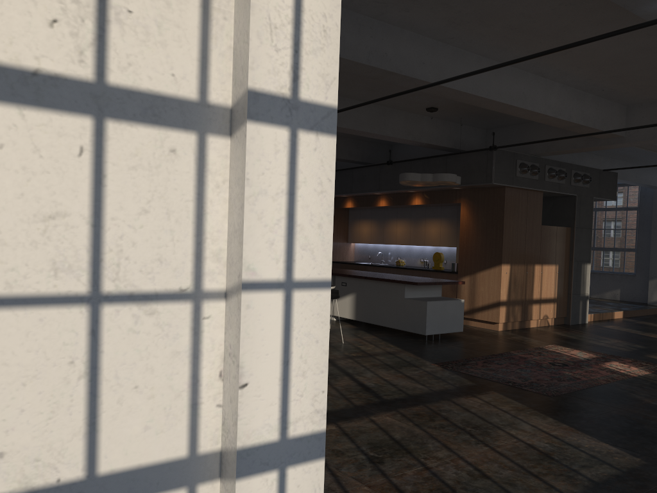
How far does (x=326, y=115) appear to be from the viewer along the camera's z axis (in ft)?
7.50

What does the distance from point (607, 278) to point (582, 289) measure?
7.34 m

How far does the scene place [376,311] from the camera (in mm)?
10190

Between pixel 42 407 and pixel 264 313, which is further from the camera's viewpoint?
pixel 264 313

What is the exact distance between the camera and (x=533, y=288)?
11.2 metres

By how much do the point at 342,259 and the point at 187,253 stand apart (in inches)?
518

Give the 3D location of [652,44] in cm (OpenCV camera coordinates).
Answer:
(344, -246, 653)

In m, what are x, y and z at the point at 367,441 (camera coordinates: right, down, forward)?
(0.12, 1.45, 4.53)

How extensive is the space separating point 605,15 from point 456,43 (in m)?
1.66

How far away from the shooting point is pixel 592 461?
4274 mm

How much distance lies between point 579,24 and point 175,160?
17.8 feet

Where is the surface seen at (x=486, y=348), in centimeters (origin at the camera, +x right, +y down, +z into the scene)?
(209, 139, 885)

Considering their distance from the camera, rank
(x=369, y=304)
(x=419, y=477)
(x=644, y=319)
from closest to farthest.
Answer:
(x=419, y=477) < (x=369, y=304) < (x=644, y=319)

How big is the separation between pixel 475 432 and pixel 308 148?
3448 millimetres

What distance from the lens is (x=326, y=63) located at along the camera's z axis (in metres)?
2.27

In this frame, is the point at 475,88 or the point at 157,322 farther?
the point at 475,88

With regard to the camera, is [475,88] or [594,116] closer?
[475,88]

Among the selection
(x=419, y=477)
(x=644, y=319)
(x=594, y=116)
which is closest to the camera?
(x=419, y=477)

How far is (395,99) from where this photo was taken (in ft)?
31.1

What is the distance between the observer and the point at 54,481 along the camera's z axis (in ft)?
6.12

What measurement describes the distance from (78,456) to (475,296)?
32.1ft

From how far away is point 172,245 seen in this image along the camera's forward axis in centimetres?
206

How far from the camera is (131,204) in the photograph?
1.97 metres
